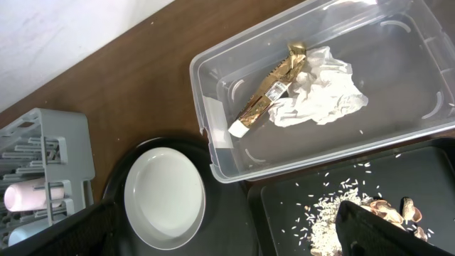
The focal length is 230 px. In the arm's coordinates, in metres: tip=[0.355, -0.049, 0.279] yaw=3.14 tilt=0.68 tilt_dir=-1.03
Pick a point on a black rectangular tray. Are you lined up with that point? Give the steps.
Black rectangular tray: at (413, 175)
Where the gripper would land if it went straight down: (298, 175)
Offset right in the image ≈ 0.144 m
Offset up in the image ≈ 0.003 m
Image right, in the arm's axes = (cos(yaw), sin(yaw)) = (cos(3.14), sin(3.14)) = (-1.000, 0.002)
Image up, in the arm's axes = (-sin(yaw), cos(yaw)) = (-0.002, -1.000)
Move = offset right × image right + offset up × image up = 0.144 × (-1.000, 0.002) + 0.003 × (-0.002, -1.000) = (-0.144, -0.003) m
New position = tip + move = (0.355, -0.049) + (-0.144, -0.003) = (0.211, -0.052) m
Length of the move = √((-0.144)² + (-0.003)²) = 0.144 m
Lined up (within 0.02 m)? 0.144 ≥ 0.02, so no
